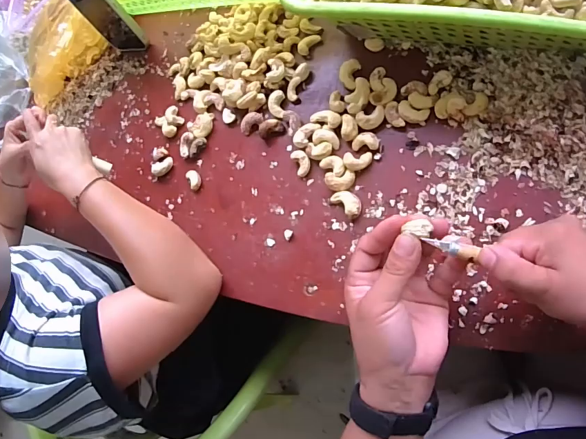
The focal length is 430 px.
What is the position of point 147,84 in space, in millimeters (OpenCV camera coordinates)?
(-190, -165, 501)

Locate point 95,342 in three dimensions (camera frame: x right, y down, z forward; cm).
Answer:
(-17.1, 10.8, 32.7)

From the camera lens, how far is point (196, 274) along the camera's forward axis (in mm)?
369

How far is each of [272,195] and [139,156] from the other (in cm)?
19.4

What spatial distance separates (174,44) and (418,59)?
311mm

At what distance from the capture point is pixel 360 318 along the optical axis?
26.9cm

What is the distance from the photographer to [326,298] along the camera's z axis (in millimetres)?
362

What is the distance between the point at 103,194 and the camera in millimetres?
356

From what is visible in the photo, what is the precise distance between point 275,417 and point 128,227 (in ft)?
2.44

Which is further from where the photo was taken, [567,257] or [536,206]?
[536,206]

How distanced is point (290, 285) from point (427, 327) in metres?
0.14

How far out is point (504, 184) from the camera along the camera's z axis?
31.4 cm

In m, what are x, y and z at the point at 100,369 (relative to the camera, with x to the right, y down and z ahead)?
(-0.168, 0.131, 0.324)

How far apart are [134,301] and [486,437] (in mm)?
336

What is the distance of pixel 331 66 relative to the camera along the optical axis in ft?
1.33

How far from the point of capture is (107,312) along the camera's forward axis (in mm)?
340

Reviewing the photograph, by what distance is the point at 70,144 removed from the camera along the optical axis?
0.37 meters

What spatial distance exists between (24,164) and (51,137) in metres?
0.13

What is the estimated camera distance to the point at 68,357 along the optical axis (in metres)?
0.32
